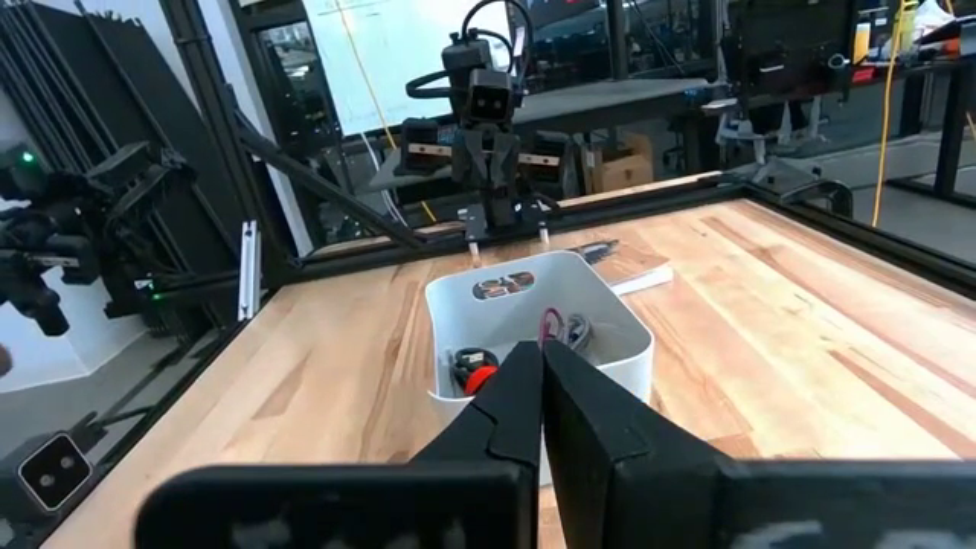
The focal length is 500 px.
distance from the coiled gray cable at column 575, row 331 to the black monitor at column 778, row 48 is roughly 2.224 m
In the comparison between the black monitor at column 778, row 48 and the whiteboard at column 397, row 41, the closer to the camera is the black monitor.
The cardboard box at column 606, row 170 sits 3.291 m from the camera.
